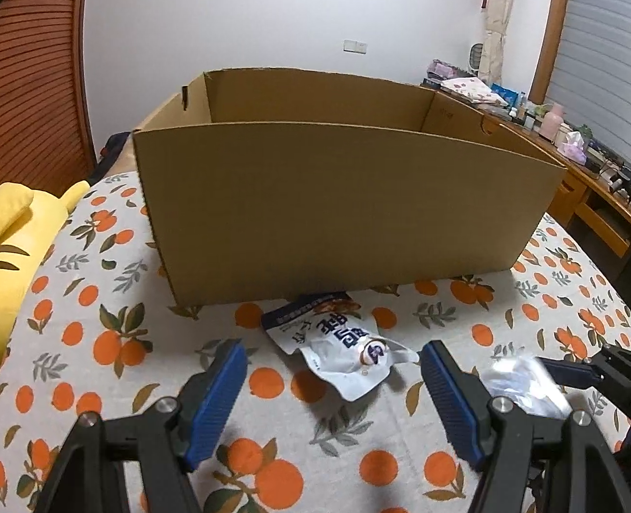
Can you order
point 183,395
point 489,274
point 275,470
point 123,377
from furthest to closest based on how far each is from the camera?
point 489,274 → point 123,377 → point 275,470 → point 183,395

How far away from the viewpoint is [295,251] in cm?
17.7

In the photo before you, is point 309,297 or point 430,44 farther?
point 430,44

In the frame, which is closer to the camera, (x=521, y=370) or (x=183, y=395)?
(x=183, y=395)

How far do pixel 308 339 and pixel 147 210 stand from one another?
0.12m

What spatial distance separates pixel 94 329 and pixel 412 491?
0.23m

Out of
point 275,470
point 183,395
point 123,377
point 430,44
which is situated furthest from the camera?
point 430,44

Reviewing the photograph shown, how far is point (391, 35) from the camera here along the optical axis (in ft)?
5.48

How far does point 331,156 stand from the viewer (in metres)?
0.14

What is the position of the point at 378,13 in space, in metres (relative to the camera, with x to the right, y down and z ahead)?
(0.408, -1.723, 1.540)

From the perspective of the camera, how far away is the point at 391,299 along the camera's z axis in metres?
0.22

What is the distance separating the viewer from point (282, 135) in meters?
0.12

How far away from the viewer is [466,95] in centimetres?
145.5

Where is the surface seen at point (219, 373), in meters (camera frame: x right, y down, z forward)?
(-0.033, 0.039, 0.092)

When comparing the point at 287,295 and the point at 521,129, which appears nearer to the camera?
the point at 287,295

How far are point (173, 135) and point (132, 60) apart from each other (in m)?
2.10

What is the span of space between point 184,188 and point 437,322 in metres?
0.19

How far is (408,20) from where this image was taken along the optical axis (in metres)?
1.59

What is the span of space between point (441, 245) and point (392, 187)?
75 mm

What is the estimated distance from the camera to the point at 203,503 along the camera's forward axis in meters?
0.10

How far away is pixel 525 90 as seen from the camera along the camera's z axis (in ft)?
4.61

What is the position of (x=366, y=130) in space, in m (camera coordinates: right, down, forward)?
(0.023, -0.059, 0.129)

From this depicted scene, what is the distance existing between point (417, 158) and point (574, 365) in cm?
18.0
